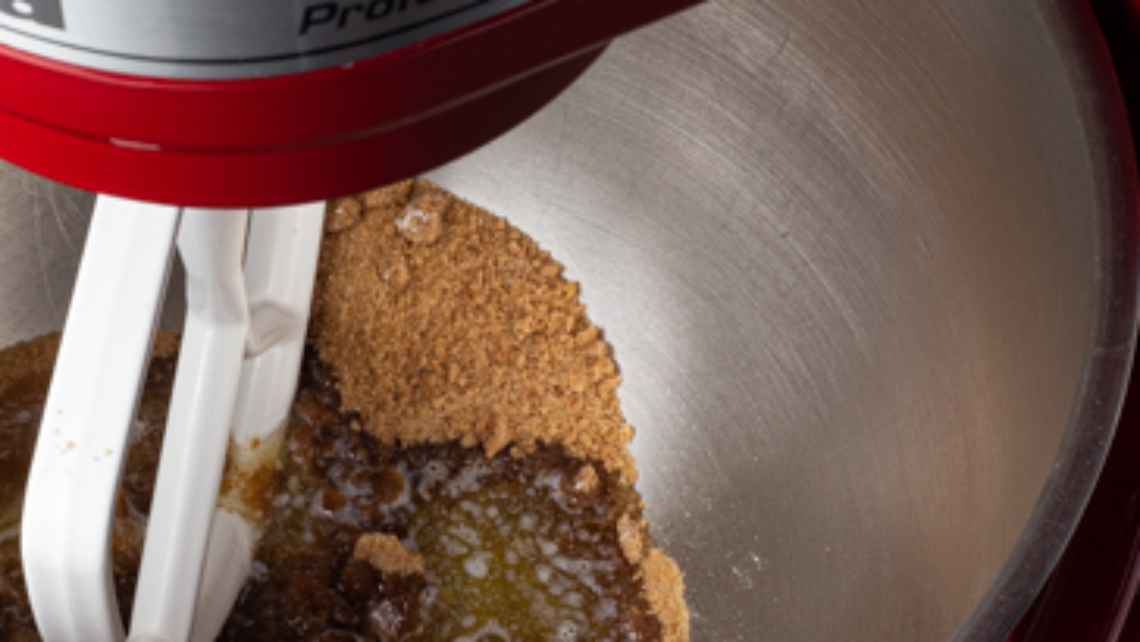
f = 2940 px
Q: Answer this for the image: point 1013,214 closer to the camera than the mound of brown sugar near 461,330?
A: Yes.
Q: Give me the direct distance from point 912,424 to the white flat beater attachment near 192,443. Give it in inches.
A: Roughly 4.7 in.
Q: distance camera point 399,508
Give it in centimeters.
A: 54.5 cm or so.
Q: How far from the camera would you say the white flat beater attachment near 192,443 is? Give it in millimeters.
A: I'd say 487 mm.
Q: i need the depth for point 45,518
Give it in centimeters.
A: It's roughly 44.4 cm from the lens.
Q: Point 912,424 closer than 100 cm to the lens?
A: Yes.
